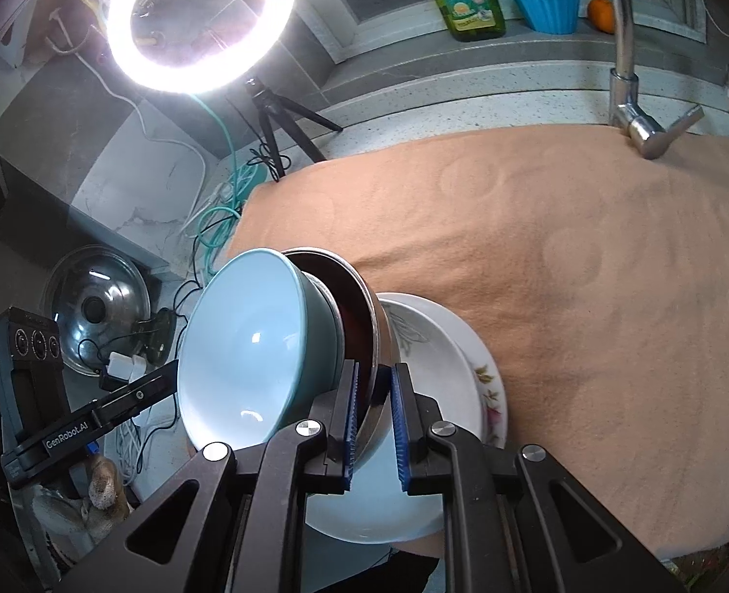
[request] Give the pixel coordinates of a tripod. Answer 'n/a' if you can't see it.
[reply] (276, 117)
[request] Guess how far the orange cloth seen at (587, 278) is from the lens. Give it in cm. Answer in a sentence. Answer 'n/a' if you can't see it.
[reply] The depth is 18.8 centimetres.
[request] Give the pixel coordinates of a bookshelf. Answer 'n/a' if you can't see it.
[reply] n/a
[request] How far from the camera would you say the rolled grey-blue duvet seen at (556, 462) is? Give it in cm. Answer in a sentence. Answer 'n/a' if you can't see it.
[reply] n/a
